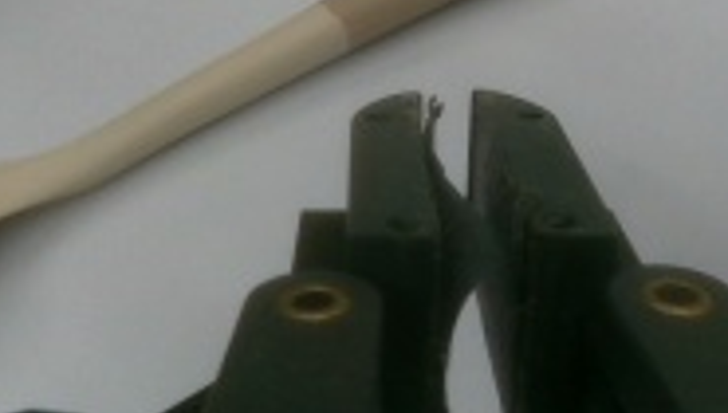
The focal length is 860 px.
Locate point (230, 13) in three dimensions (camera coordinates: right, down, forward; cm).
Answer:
(-3.5, -5.1, 22.3)

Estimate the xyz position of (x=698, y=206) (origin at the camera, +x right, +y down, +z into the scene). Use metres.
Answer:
(0.070, 0.000, 0.179)

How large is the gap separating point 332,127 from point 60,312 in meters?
0.073

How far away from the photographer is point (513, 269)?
0.081 metres

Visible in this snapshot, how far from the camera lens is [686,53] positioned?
19.6cm

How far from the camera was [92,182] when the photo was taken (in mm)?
203

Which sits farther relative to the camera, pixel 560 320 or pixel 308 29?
pixel 308 29

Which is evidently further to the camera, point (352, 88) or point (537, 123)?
point (352, 88)

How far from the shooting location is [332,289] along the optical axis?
0.243 ft

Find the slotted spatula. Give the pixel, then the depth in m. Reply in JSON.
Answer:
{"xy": [186, 96], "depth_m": 0.204}

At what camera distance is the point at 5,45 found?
0.749 feet

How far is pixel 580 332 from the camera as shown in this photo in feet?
0.253

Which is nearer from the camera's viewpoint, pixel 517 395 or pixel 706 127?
pixel 517 395

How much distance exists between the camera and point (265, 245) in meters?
0.191

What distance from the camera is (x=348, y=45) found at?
20.7 centimetres

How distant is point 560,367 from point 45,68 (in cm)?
18.4

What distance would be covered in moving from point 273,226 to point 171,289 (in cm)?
2.6
